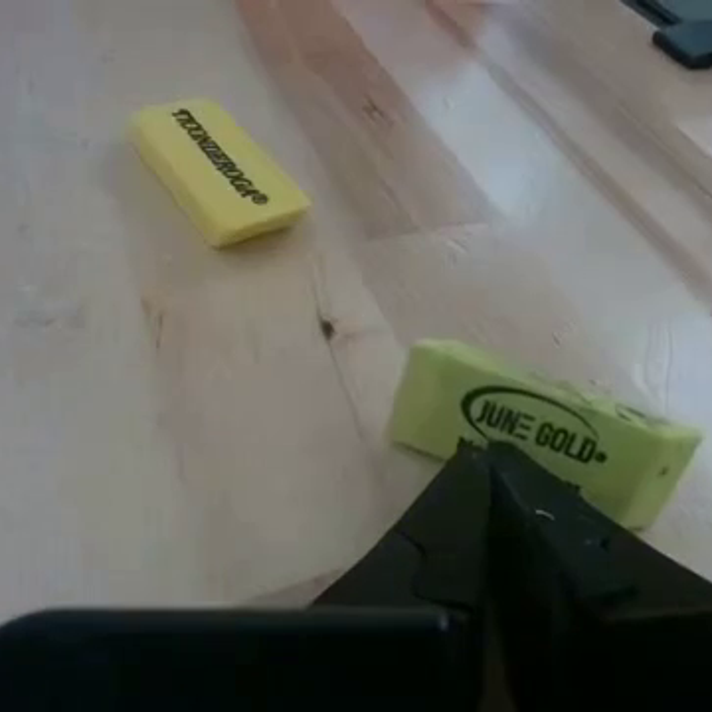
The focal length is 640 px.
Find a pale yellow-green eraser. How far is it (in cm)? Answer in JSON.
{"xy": [546, 430], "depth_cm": 10.1}
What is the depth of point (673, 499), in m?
0.108
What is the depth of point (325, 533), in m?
0.093
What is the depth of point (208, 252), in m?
0.125
